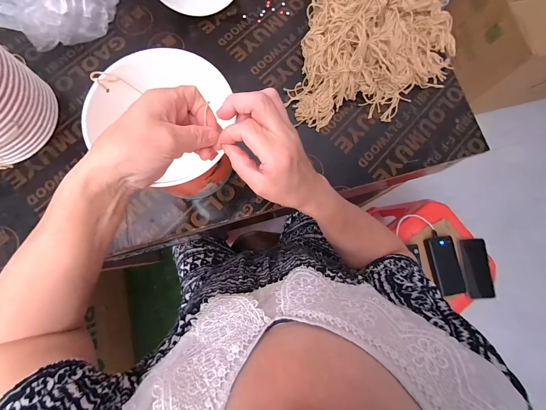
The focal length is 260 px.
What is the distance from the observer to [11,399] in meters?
0.199

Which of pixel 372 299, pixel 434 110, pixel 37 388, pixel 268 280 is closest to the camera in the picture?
pixel 37 388

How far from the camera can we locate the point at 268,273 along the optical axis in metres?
0.355

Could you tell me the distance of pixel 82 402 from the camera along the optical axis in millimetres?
205

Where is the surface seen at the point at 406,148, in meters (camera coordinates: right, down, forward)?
(0.227, -0.097, 0.438)

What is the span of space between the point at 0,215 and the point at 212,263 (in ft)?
1.260

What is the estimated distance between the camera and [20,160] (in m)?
0.396

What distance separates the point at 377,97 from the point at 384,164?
11.8cm

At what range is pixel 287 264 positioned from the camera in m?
0.355

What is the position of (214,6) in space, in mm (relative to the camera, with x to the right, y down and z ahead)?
(-107, -361, 467)

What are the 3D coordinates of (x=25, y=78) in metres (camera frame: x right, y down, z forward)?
(-0.365, -0.187, 0.378)

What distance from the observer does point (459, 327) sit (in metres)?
0.240

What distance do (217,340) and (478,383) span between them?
0.705ft

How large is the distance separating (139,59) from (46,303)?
0.883ft

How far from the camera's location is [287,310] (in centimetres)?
27.0

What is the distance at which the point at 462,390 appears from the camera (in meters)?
0.195

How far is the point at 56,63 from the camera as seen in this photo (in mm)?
445

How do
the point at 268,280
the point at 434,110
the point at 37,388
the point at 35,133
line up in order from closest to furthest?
the point at 37,388, the point at 268,280, the point at 35,133, the point at 434,110

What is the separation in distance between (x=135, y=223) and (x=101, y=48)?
0.321 meters

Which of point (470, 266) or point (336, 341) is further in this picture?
point (470, 266)

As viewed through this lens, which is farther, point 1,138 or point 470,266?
point 470,266

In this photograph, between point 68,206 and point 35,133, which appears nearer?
point 68,206

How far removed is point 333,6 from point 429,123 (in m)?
0.251
